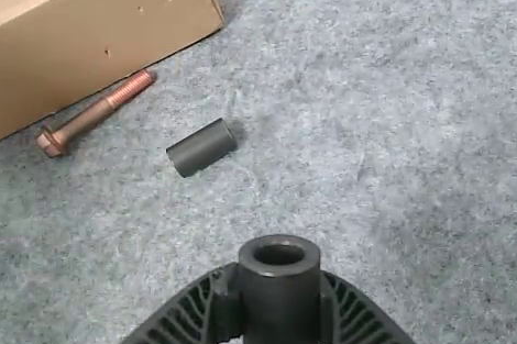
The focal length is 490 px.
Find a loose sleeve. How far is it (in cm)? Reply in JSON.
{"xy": [201, 146], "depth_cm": 25.7}
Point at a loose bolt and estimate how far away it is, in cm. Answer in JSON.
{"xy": [95, 113], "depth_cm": 28.8}
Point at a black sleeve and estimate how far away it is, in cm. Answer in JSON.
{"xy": [278, 311], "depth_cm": 11.9}
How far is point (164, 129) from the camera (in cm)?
28.5
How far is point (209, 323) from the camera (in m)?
0.108
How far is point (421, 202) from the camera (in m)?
0.237
